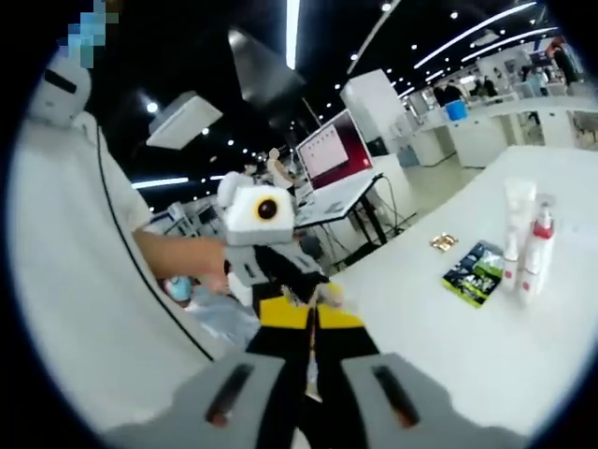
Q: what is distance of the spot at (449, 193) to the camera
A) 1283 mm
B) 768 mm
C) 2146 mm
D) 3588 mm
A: C
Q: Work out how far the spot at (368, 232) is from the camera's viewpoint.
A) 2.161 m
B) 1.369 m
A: A
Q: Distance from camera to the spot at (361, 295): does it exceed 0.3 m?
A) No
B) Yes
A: B
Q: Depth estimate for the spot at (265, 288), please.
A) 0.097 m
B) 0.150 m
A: B
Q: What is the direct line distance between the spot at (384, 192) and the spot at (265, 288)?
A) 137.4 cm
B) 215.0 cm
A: B
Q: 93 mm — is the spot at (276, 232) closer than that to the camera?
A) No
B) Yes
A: A
